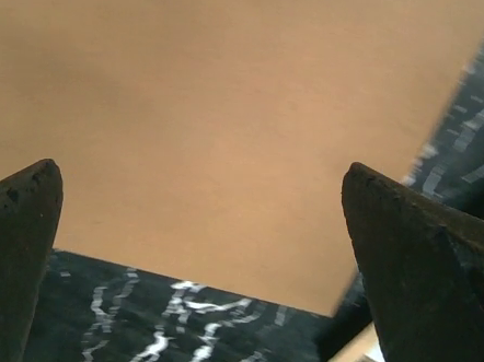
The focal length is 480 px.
How far away does the brown board at (188, 20) sit from the point where this was shot?

0.250 m.

In the left-right direction, how far is the brown board at (188, 20) from the fingers?

Left by 0.008 m.

